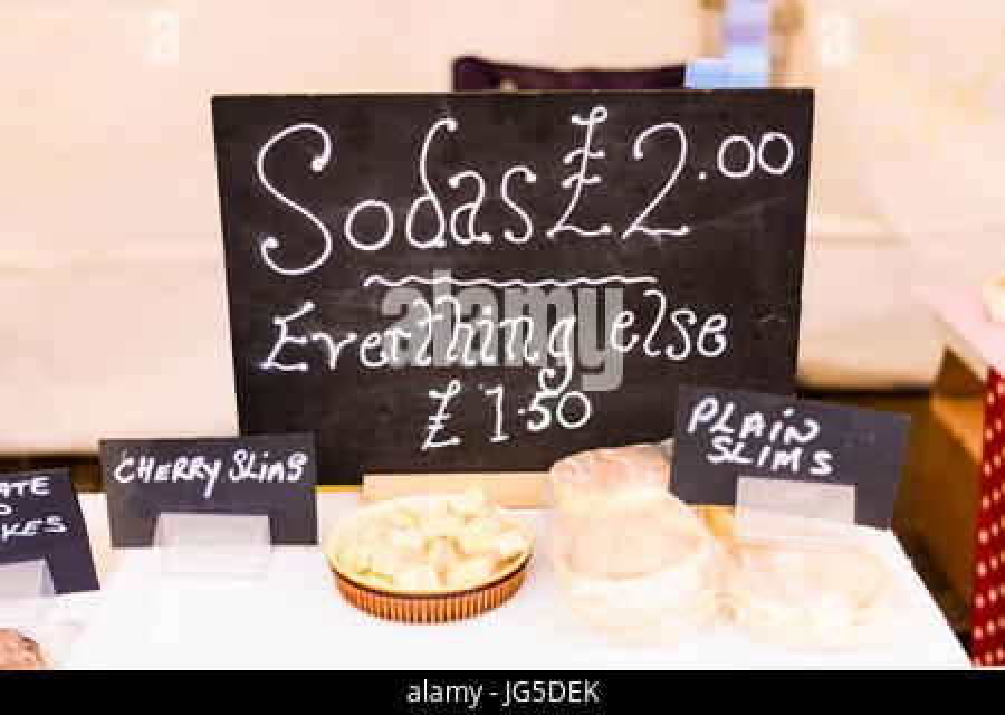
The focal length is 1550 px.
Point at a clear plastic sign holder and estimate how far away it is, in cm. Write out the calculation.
Location: (796, 512)
Edges: (738, 506), (854, 517)
Size in pixels = √((854 - 738)² + (517 - 506)²) = 117 px
Real size ≈ 7.7 cm
Depth = focal length × real size / size in pixels = 1550 × 7.7 / 117 = 102.0 cm
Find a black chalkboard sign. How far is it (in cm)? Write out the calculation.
Location: (508, 264)
Edges: (231, 296), (802, 237)
Size in pixels = √((802 - 231)² + (296 - 237)²) = 574 px
Real size ≈ 40.5 cm
Depth = focal length × real size / size in pixels = 1550 × 40.5 / 574 = 109.4 cm
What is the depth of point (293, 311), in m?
1.095
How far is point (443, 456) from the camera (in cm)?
113.0
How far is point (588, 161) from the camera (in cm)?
107.9
